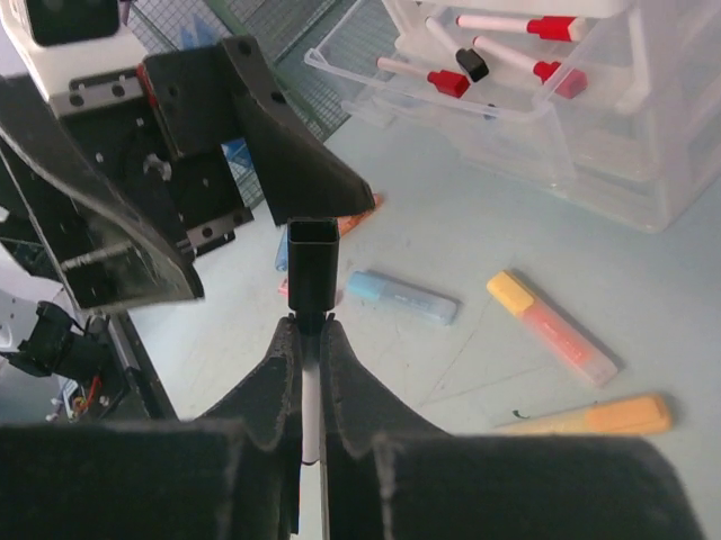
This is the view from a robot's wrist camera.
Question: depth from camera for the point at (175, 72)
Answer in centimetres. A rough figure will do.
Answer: 23 centimetres.

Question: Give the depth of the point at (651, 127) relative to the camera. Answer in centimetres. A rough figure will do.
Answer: Depth: 30 centimetres.

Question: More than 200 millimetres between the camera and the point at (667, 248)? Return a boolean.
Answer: True

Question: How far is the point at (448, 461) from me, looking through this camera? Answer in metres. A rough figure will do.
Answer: Roughly 0.03 metres from the viewpoint.

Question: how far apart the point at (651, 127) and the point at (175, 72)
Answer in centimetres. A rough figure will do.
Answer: Around 27 centimetres, point to point.

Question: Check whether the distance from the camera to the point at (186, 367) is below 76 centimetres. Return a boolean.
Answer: True

